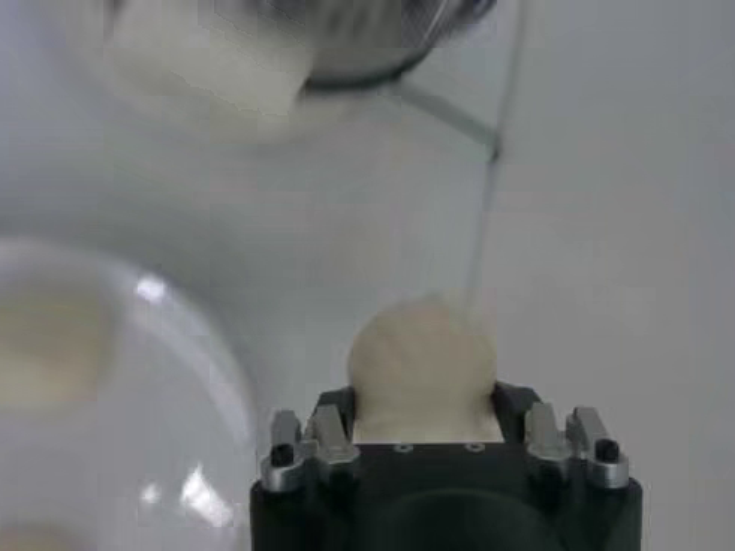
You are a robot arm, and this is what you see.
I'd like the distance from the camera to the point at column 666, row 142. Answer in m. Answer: Approximately 0.517 metres.
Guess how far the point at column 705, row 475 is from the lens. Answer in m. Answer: It's 0.488 metres away.
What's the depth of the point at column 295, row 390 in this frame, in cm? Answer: That's 41.0 centimetres.
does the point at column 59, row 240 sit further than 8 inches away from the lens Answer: Yes.
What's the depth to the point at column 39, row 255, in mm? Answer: I'd say 332 millimetres.
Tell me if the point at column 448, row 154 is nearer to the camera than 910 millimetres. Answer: Yes.
